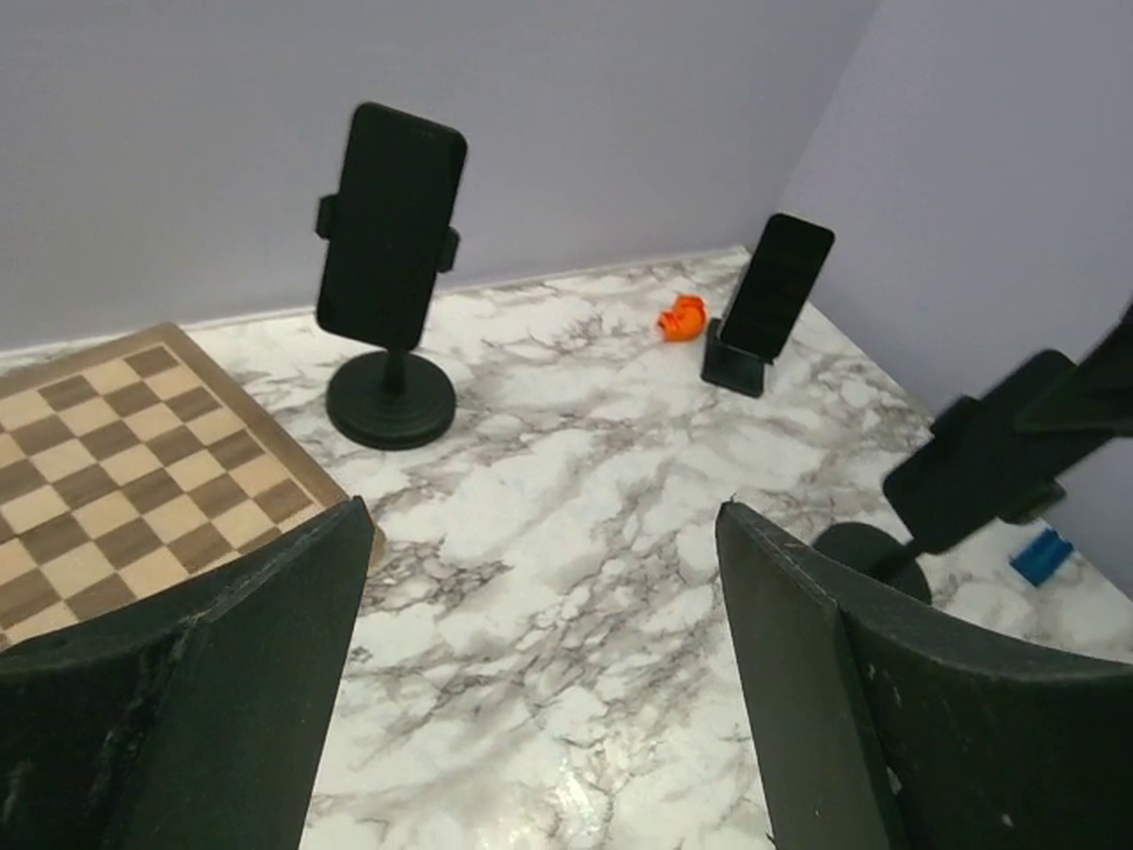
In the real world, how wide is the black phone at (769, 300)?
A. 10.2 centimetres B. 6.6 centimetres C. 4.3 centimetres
B
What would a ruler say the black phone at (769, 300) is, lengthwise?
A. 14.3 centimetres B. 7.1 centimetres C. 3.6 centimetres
A
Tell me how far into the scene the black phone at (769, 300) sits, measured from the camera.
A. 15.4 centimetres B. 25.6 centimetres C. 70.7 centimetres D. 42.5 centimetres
C
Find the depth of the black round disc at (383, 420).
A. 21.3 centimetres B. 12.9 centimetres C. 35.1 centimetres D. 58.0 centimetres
D
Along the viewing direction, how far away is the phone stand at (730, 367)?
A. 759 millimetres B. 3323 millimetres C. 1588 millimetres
A
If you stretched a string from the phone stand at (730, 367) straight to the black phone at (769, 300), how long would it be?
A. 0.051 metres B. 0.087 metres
B
